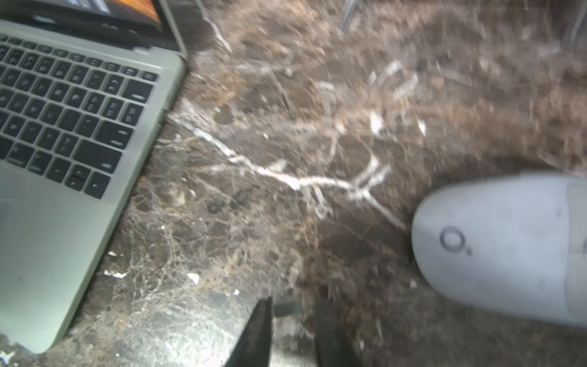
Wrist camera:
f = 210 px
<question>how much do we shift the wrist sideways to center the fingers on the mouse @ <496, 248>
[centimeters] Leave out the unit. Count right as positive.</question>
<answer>9.6</answer>
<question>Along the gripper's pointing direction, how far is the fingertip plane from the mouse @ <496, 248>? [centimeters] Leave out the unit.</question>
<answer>1.3</answer>
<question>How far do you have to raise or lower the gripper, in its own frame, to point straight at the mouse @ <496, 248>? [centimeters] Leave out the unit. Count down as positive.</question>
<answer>-2.1</answer>
